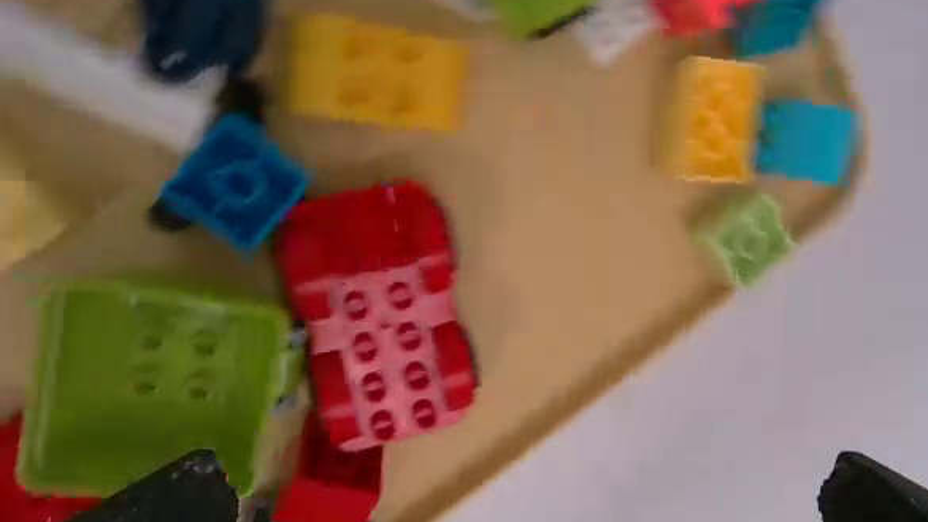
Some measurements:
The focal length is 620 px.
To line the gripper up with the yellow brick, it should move 5.0 cm to the left and 3.9 cm up.
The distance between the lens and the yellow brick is 21.0 cm.
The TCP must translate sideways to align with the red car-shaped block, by 4.9 cm to the left.
